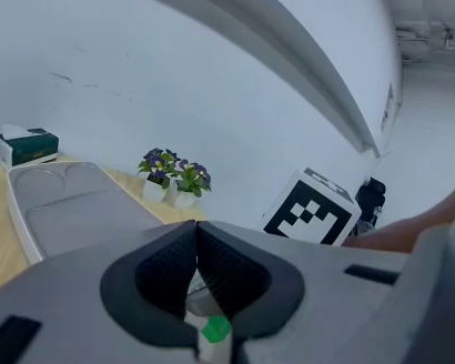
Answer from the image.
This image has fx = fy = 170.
how far the lid at x=73, y=209 from the spot at pixel x=142, y=125
A rough figure will do.

38 centimetres

How far does the spot at pixel x=226, y=79 sit from the spot at pixel x=329, y=83? A rough figure will do.

71 centimetres

Please tell me whether the spot at pixel x=174, y=181 or the lid at x=73, y=209 is farther from the camera.

the spot at pixel x=174, y=181

Check if the spot at pixel x=226, y=79 is closer to camera than the spot at pixel x=329, y=83. Answer yes or no.

yes

What's the length of the vector from the spot at pixel x=174, y=181 to the spot at pixel x=125, y=64? A rough figure will do.

39 centimetres

What's the z-distance of the spot at pixel x=142, y=125 from the camera? A rough figure will do.

48 centimetres

So how far away from us is the spot at pixel x=125, y=64 in this picture? A rough figure will do.

35 centimetres

The spot at pixel x=139, y=0 is how far from the camera? A rough figure will do.

26 centimetres

